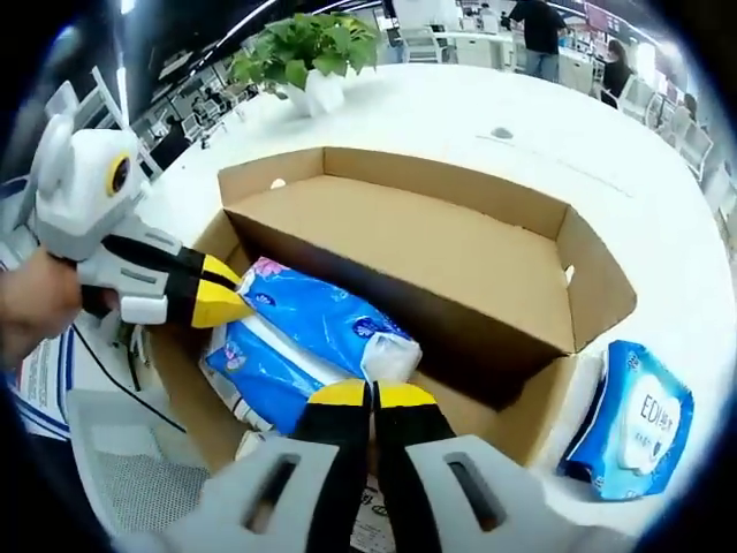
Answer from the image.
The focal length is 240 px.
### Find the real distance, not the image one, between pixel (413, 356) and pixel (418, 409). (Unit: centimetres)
5.1 cm

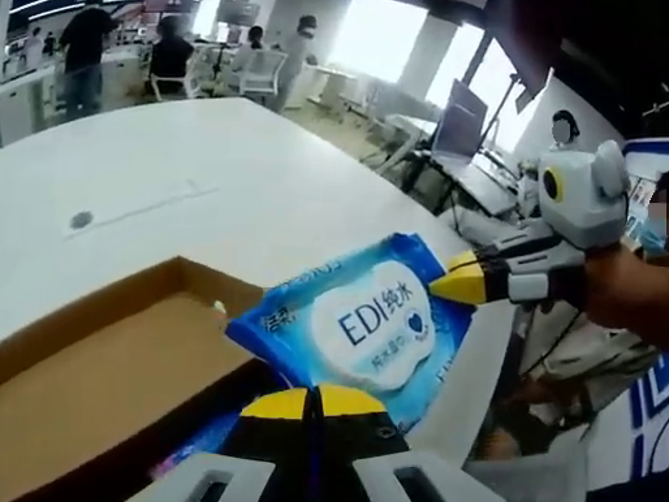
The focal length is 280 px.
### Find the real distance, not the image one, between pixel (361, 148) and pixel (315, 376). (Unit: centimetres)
347.5 cm

